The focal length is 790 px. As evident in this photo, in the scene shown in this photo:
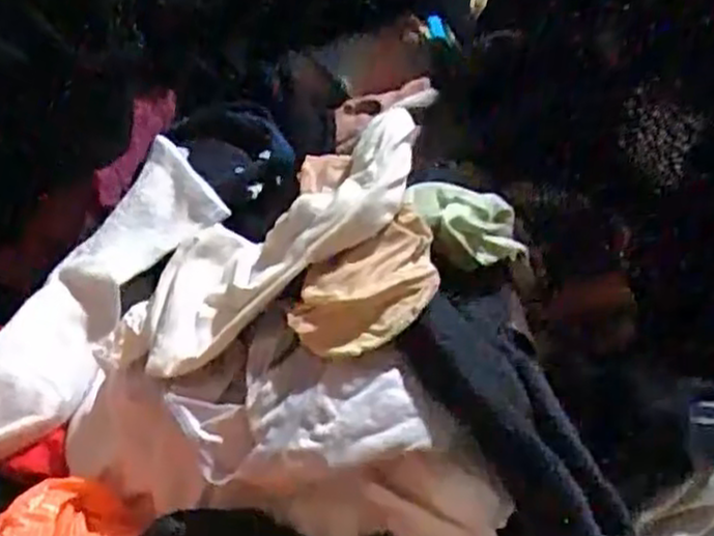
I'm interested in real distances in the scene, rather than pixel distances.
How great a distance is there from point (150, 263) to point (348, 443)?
13.7 centimetres

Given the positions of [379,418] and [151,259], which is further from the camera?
[151,259]

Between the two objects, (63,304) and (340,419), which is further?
(63,304)

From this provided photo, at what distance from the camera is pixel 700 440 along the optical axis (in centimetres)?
38.3

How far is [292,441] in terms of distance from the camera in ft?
1.031

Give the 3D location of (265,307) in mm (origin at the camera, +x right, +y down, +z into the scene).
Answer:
(-40, 17, 335)

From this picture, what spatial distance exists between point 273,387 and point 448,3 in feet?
1.249

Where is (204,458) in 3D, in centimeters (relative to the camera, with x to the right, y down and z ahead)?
(-6.4, 7.9, 32.5)

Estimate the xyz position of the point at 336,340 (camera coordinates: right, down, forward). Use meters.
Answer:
(-0.009, 0.029, 0.319)

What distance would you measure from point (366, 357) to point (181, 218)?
135 mm

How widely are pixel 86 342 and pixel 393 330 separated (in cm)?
15.3

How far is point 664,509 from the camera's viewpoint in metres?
0.382

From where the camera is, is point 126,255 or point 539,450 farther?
point 126,255

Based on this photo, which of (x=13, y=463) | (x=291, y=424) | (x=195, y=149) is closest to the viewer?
(x=291, y=424)

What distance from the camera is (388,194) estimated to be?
32.8 centimetres

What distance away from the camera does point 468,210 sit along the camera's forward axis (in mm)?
351

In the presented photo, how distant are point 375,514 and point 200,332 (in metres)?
0.107

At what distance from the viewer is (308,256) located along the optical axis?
0.326 m

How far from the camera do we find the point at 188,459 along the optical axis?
1.228 feet

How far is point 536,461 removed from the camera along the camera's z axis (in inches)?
12.88

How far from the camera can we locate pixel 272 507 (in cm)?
34.4

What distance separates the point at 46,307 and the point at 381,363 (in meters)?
0.172

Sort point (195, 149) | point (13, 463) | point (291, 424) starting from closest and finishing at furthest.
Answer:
point (291, 424), point (13, 463), point (195, 149)
